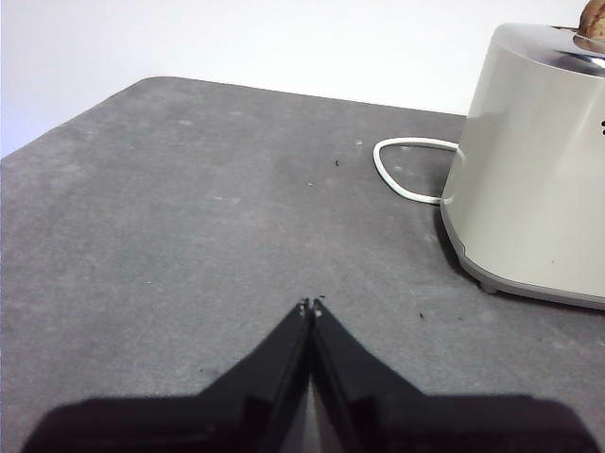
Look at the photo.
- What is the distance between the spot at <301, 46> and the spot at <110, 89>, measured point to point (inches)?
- It comes to 13.8 inches.
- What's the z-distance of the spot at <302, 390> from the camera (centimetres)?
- It's 11.6 centimetres away.
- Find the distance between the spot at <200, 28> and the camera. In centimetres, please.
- Depth: 72.2 centimetres.
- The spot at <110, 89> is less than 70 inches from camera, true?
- Yep.
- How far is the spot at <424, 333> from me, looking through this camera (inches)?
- Close to 11.8 inches.
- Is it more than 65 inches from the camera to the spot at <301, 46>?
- Nope.
